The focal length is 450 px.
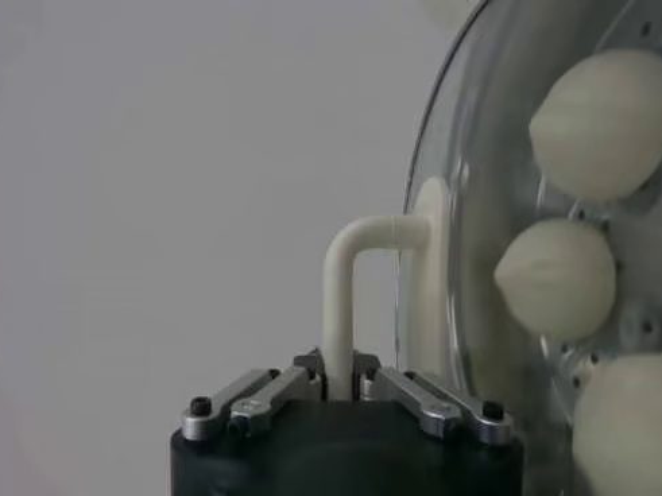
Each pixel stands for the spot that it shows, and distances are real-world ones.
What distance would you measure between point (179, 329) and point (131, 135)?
9.18 inches

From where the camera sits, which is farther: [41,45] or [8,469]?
[41,45]

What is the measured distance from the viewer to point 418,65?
1.788 ft

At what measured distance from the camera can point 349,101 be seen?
537mm

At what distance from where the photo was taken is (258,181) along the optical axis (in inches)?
20.49

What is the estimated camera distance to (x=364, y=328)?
0.532 meters

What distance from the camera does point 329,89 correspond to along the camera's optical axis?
0.535m

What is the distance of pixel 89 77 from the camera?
0.514m

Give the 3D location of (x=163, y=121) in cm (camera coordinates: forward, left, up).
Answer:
(51.7, 19.8, 14.9)

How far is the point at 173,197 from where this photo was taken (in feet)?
1.672

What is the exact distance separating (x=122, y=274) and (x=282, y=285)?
0.183 metres

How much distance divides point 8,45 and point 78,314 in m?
0.329

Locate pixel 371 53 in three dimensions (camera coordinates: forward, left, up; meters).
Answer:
(0.542, -0.049, 0.237)

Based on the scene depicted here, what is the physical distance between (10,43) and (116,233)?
0.857 ft

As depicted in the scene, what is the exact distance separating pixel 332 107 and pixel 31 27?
36.9 centimetres

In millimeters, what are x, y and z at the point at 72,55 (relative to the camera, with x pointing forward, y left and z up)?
(513, 308, 228)

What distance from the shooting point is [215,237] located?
51.0 cm

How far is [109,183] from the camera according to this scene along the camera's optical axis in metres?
0.504

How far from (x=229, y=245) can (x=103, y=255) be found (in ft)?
0.471

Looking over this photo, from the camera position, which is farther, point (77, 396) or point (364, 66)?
point (364, 66)
